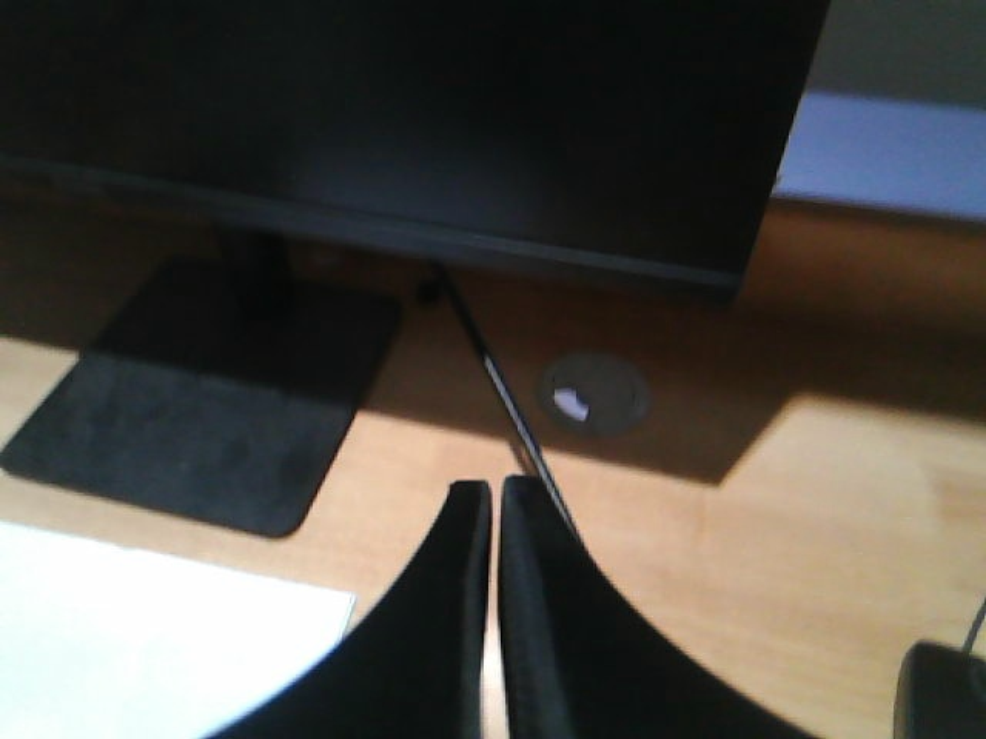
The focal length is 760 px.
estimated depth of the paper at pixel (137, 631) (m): 0.35
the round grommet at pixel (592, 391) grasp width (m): 0.07
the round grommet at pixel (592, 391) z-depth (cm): 47
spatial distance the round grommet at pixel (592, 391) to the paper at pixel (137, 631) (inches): 11
